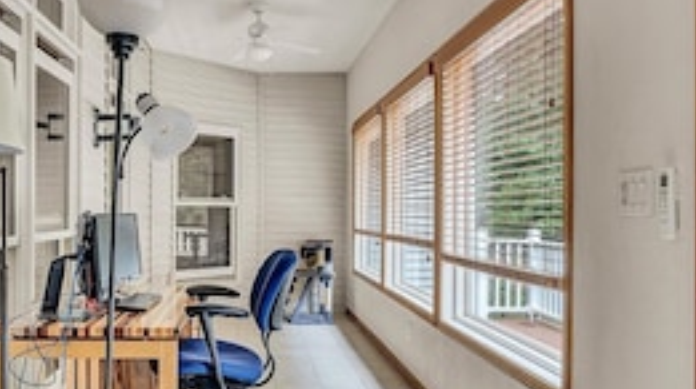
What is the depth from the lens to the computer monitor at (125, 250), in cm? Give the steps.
Edge pixels: (101, 211), (101, 300)
True span across the line of sight ~ 36.0 cm
Span in pixels = 300 - 211 = 89 px
Focal length ~ 640 px
Distance from the camera = focal length * true span / span in pixels = 640 * 36.0 / 89 = 258.9 cm
